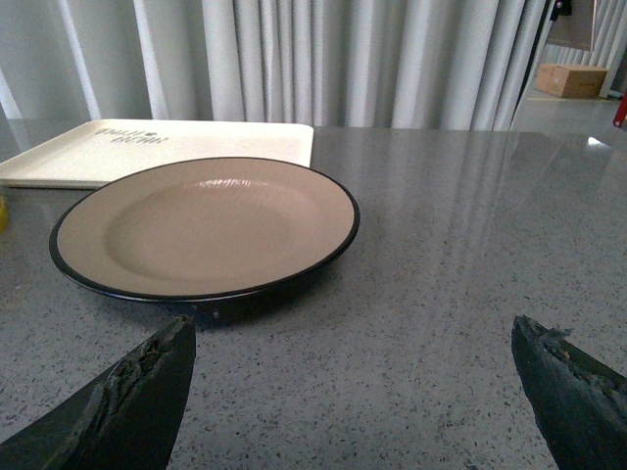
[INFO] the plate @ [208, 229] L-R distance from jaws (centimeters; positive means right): -10
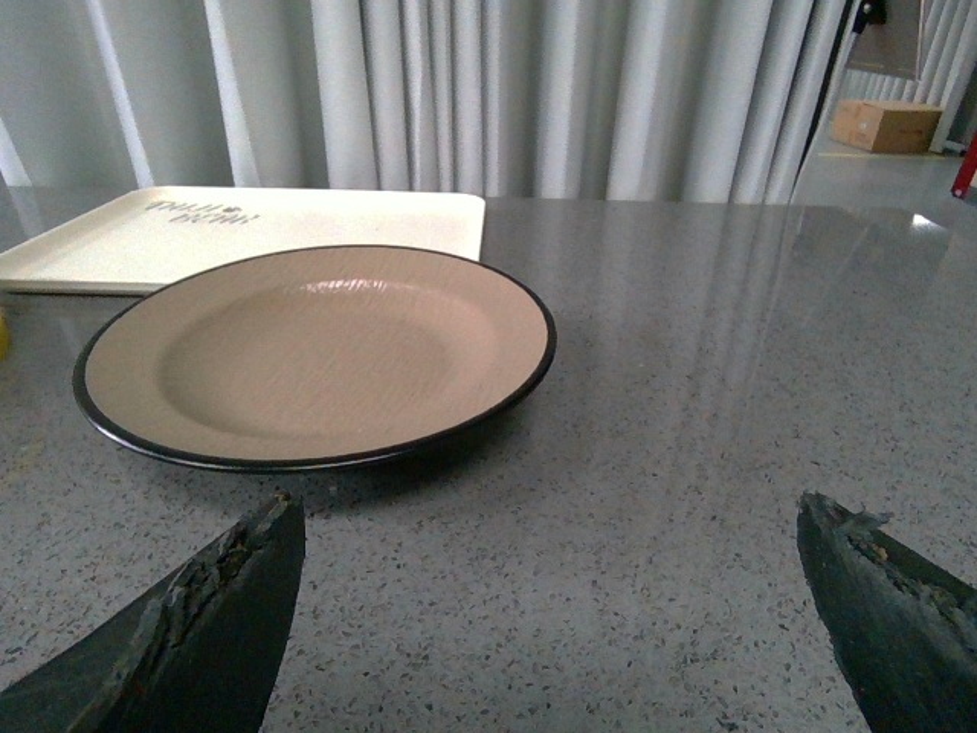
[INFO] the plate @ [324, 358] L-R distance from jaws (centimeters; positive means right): -10
